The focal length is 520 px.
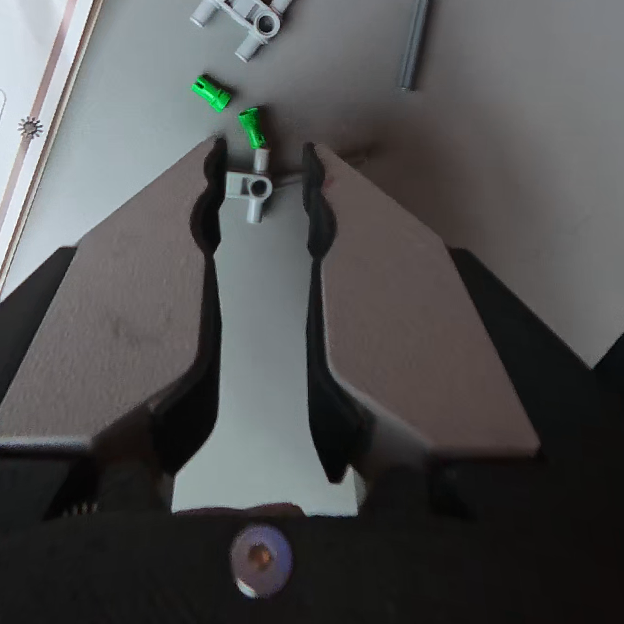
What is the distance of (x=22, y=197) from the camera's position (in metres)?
0.146

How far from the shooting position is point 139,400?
71mm

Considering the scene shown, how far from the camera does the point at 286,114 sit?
155 mm

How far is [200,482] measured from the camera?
21.0 cm

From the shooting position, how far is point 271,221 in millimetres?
170

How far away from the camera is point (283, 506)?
0.221 meters

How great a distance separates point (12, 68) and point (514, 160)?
0.529 feet

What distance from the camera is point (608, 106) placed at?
177 millimetres

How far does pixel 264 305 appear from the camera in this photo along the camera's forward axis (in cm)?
18.3

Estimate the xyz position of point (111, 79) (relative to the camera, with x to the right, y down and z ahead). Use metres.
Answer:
(-0.059, -0.068, 0.139)

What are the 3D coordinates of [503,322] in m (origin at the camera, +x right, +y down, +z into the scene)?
(0.029, 0.000, 0.085)

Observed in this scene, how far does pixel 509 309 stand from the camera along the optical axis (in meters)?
0.087

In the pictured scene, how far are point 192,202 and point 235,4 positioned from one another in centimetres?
7.1

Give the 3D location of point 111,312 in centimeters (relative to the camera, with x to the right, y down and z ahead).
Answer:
(-3.1, 0.0, 8.1)
